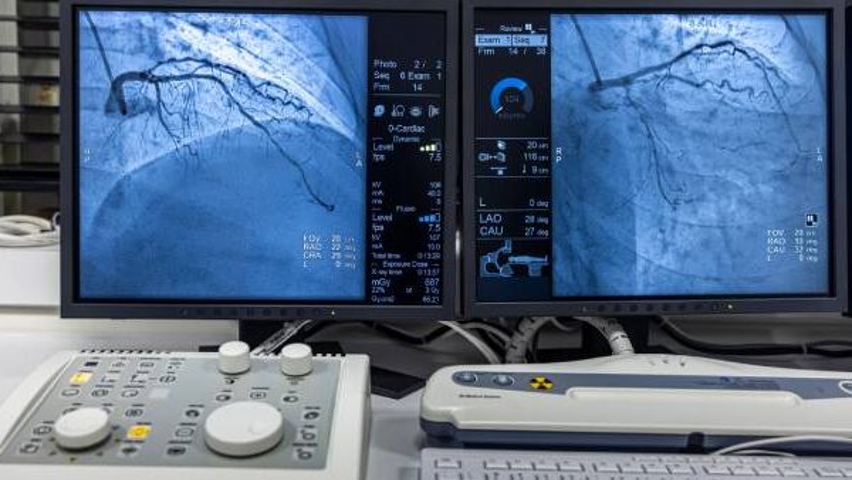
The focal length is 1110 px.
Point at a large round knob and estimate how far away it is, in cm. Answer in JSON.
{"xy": [243, 429], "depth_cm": 88.5}
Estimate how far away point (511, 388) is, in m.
0.996
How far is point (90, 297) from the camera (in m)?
1.090
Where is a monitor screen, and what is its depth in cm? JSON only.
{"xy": [259, 155], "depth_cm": 109.0}
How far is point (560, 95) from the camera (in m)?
1.100
